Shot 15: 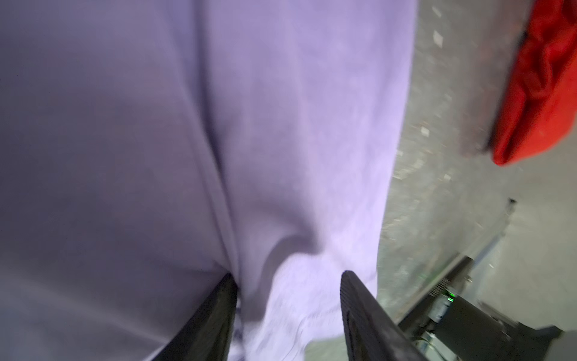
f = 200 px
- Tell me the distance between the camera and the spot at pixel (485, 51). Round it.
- ~0.14 m.
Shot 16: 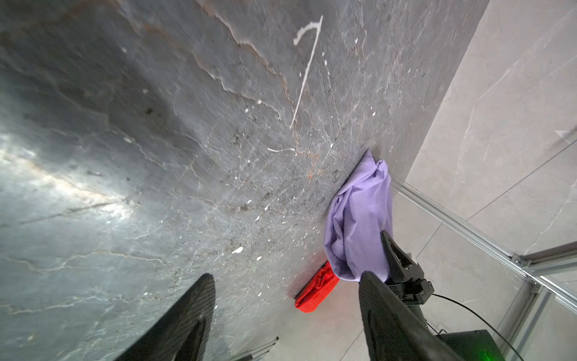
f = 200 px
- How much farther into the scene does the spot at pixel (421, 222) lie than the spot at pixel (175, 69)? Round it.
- ~0.70 m.
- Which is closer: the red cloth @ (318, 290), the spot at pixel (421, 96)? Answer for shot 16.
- The spot at pixel (421, 96).
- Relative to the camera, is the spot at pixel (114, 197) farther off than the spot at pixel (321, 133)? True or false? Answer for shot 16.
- False.
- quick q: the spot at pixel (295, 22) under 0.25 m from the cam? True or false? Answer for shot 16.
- True.
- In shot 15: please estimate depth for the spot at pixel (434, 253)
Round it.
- ~0.22 m.
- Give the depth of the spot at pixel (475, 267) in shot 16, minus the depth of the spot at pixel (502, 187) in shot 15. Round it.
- 0.41 m.
